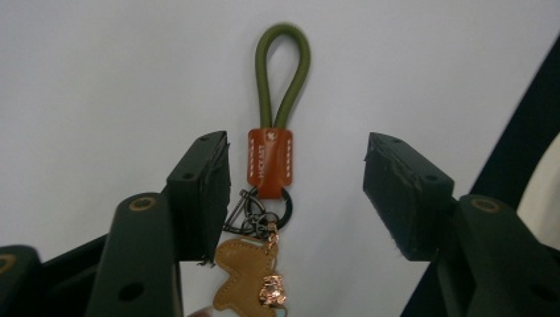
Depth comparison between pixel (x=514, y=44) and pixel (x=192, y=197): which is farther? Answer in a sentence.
Pixel (x=514, y=44) is further away.
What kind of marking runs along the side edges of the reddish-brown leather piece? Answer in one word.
Stitching
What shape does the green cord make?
A narrow teardrop loop
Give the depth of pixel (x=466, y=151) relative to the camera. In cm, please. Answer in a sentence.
It's 18.2 centimeters away.
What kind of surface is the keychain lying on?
It is lying on a plain, pale grey or white surface.
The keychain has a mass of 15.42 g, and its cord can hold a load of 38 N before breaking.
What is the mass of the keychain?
15.42 g
